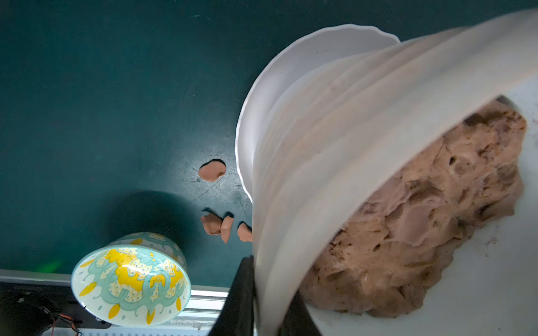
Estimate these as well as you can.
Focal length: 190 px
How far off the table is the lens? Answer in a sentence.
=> The camera is at 20.6 centimeters.
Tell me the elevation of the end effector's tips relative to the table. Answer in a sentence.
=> The drop is 14.1 centimeters.
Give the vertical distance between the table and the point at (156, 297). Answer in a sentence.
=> It's 2.3 centimeters up.
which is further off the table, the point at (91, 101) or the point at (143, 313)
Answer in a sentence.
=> The point at (143, 313) is higher.
